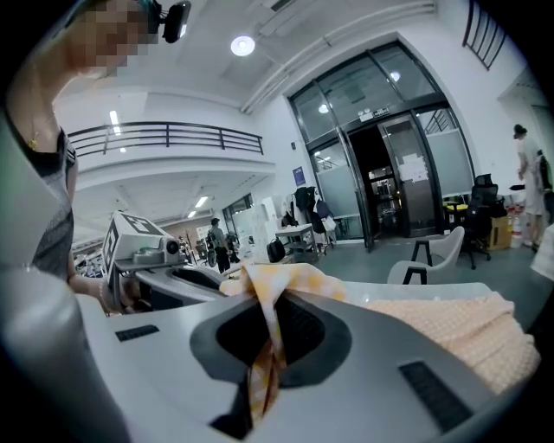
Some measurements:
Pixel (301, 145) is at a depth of 9.4 feet.
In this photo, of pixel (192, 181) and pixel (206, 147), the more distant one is pixel (192, 181).
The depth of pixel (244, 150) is 10.2 feet.
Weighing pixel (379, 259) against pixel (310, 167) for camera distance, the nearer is pixel (379, 259).
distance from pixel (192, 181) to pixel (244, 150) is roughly 5.2 feet
